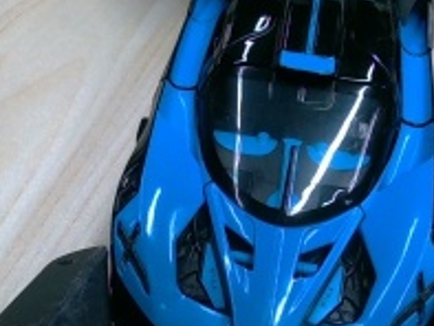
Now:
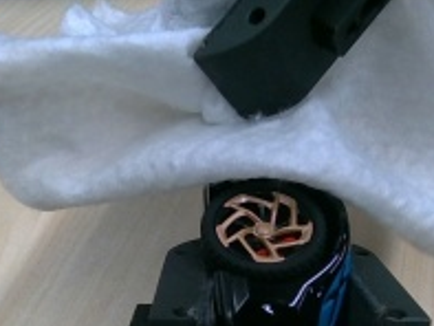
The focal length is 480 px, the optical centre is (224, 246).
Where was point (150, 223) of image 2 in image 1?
hidden
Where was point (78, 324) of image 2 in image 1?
hidden
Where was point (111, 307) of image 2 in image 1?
hidden
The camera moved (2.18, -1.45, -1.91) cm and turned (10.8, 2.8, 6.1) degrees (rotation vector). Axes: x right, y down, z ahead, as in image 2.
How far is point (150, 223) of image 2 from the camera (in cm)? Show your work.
In image 1: hidden, so can't triangulate
Estimated depth ≈ 16.9 cm
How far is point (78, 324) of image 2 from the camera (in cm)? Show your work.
In image 1: hidden, so can't triangulate
Estimated depth ≈ 14.4 cm
